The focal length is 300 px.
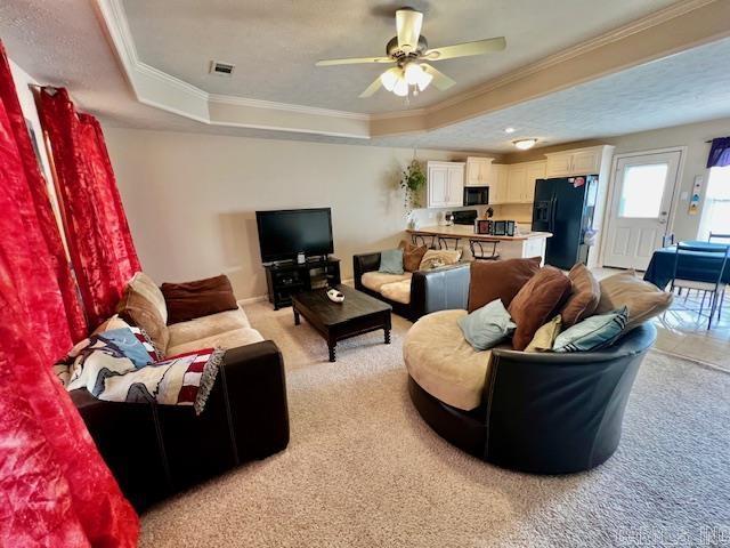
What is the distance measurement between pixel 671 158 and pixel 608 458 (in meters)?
5.61

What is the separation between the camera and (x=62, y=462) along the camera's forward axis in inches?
40.1

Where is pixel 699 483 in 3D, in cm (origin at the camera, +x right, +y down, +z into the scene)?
(168, 105, 150)

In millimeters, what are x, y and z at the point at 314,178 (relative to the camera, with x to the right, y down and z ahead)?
(-801, -1502, 4695)

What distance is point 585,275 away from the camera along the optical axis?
1.82 metres

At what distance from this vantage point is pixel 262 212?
13.4 feet

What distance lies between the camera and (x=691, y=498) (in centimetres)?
142

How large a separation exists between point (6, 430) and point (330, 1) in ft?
8.20

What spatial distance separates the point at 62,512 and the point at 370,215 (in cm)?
490

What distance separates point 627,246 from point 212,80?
7051mm

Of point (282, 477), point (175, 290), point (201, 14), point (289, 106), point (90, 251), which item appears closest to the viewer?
point (282, 477)

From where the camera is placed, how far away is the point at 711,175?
14.8 feet

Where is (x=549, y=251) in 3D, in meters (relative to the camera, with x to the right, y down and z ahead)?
(3.65, -0.44, 5.91)

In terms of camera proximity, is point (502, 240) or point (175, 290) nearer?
point (175, 290)

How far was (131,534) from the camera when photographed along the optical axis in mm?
1253

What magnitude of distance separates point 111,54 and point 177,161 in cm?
202

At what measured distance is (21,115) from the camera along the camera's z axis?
4.77ft

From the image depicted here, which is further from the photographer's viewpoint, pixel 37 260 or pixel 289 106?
pixel 289 106

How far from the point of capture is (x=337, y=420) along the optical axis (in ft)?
6.70

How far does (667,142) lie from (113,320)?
753cm

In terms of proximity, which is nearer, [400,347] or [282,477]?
[282,477]

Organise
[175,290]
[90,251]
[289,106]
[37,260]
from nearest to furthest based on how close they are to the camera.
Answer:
1. [37,260]
2. [90,251]
3. [175,290]
4. [289,106]

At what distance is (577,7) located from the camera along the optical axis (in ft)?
6.57
